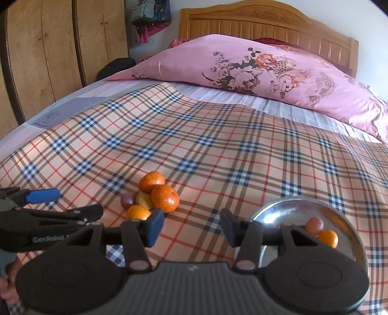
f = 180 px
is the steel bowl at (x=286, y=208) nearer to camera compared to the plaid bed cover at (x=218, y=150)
yes

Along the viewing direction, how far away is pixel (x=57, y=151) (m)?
about 0.33 m

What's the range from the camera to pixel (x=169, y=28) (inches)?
about 67 in

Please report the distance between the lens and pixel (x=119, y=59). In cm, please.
about 168 cm

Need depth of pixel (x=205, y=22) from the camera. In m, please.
about 1.48 m

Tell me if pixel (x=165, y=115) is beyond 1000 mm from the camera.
no

